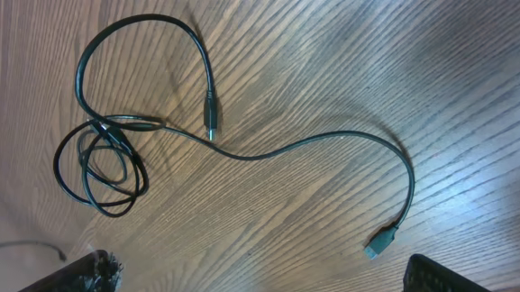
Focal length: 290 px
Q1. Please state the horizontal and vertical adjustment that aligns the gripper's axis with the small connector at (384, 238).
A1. right by 0.114 meters, then down by 0.112 meters

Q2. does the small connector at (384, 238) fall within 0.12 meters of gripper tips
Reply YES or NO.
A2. NO

